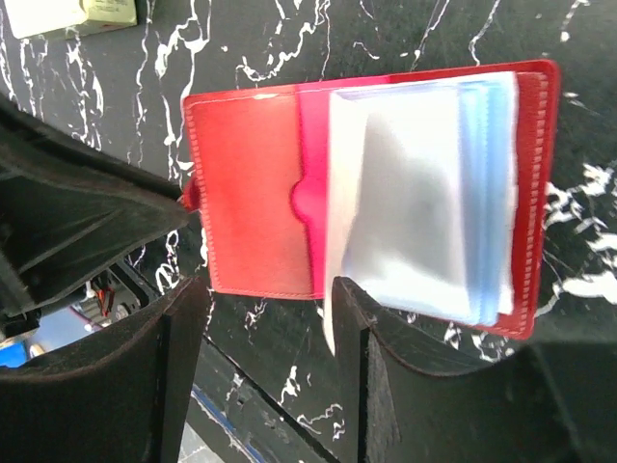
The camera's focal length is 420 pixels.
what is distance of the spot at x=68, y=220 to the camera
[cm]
Approximately 16.5 cm.
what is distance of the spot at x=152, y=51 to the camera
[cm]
Approximately 25.4 cm.
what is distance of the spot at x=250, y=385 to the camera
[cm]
Approximately 31.0 cm.
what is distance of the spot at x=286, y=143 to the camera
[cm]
Approximately 18.3 cm.
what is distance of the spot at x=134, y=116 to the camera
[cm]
Approximately 28.7 cm.
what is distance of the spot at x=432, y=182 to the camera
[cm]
Approximately 15.1 cm.
